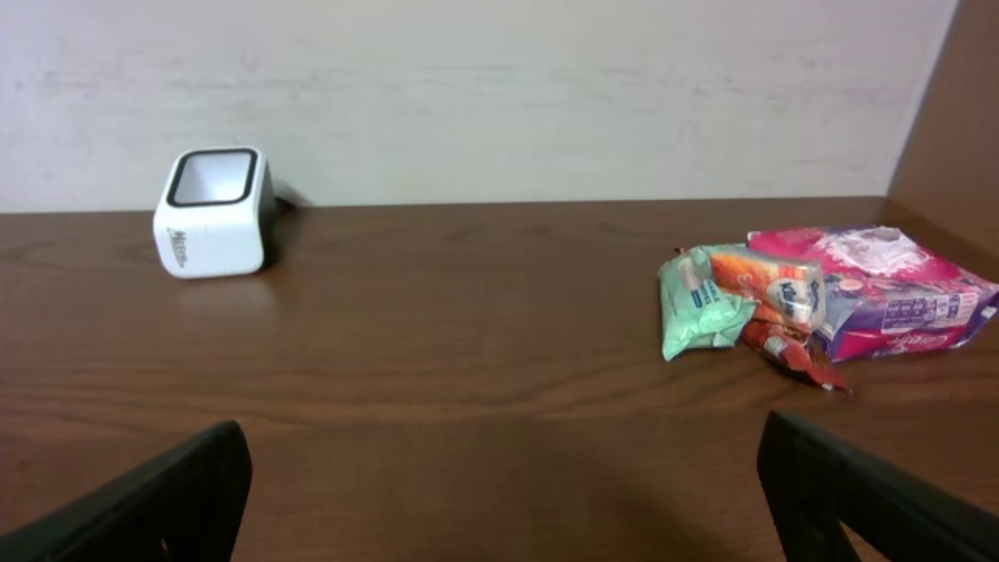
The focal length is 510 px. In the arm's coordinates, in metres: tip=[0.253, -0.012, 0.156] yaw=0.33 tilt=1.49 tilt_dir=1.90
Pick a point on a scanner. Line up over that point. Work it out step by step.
Scanner: at (213, 211)
Spot straight below the gripper: below the picture
Offset right in the picture ~ -0.245 m
Offset up in the picture ~ 0.337 m
Picture right, in the arm's axes = (cos(yaw), sin(yaw)) = (cos(0.33), sin(0.33)) = (0.946, 0.324)
Picture up, in the arm's axes = (-sin(yaw), cos(yaw)) = (-0.324, 0.946)
Move = offset right * picture right + offset up * picture up = -0.245 * (0.946, 0.324) + 0.337 * (-0.324, 0.946) = (-0.341, 0.239) m
New position = tip + move = (0.253, -0.012) + (-0.341, 0.239) = (-0.088, 0.227) m
Length of the move = sqrt((-0.341)**2 + 0.239**2) = 0.416 m
Lined up to begin with (within 0.02 m)? 0.416 >= 0.02, so no
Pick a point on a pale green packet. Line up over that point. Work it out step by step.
Pale green packet: at (701, 297)
Spot straight below the gripper: below the picture
Offset right in the picture ~ 0.151 m
Offset up in the picture ~ 0.259 m
Picture right, in the arm's axes = (cos(yaw), sin(yaw)) = (cos(0.33), sin(0.33)) = (0.946, 0.324)
Picture up, in the arm's axes = (-sin(yaw), cos(yaw)) = (-0.324, 0.946)
Move = offset right * picture right + offset up * picture up = 0.151 * (0.946, 0.324) + 0.259 * (-0.324, 0.946) = (0.059, 0.294) m
New position = tip + move = (0.253, -0.012) + (0.059, 0.294) = (0.312, 0.282) m
Length of the move = sqrt(0.059**2 + 0.294**2) = 0.300 m
Lined up to begin with (within 0.02 m)? 0.300 >= 0.02, so no
